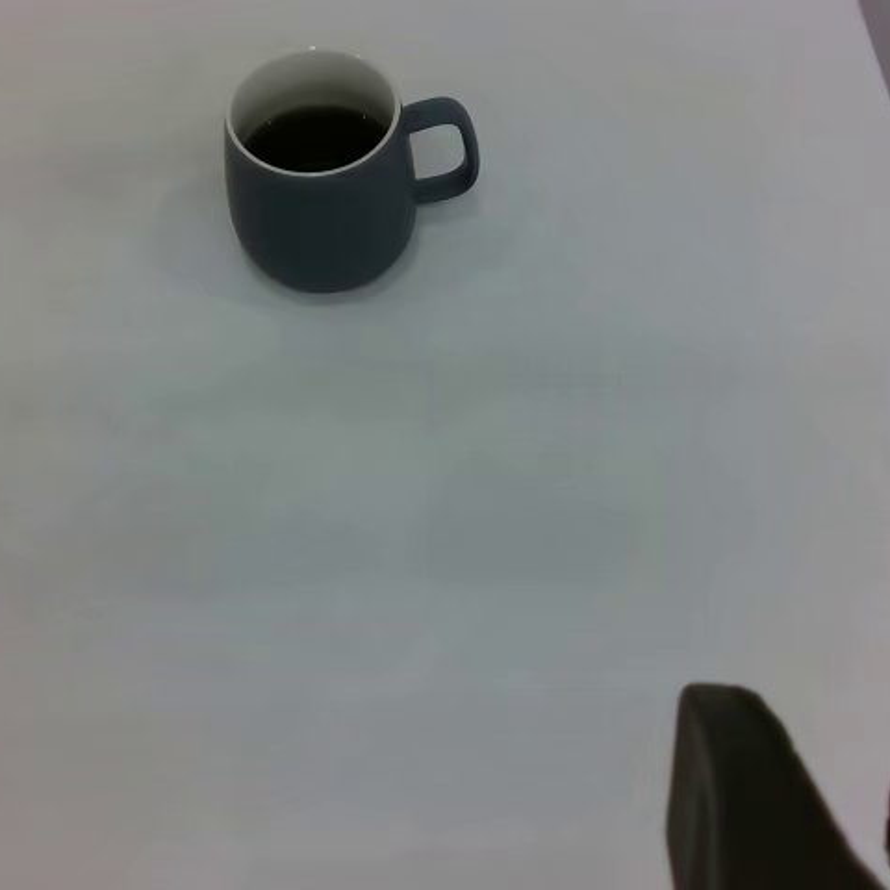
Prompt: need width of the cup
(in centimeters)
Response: around 10.9cm

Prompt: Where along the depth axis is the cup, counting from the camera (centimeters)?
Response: around 53.5cm

